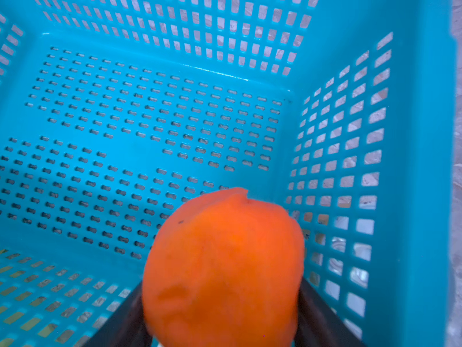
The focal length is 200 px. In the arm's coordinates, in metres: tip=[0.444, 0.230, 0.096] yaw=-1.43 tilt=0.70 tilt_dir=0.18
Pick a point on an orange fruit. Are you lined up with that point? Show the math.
Orange fruit: pixel (225, 264)
Going straight down, the gripper lands at: (219, 280)
Offset right in the picture ≈ 0.003 m
Offset up in the picture ≈ 0.013 m
Picture right, in the arm's axes = (cos(yaw), sin(yaw)) = (cos(-1.43), sin(-1.43)) = (0.140, -0.990)
Picture up, in the arm's axes = (-sin(yaw), cos(yaw)) = (0.990, 0.140)
Move = offset right × picture right + offset up × picture up = 0.003 × (0.140, -0.990) + 0.013 × (0.990, 0.140) = (0.013, -0.001) m
New position = tip + move = (0.444, 0.230) + (0.013, -0.001) = (0.457, 0.229) m
Distance to move = √(0.013² + (-0.001)²) = 0.013 m
Lined up (within 0.02 m)? 0.013 < 0.02, so yes
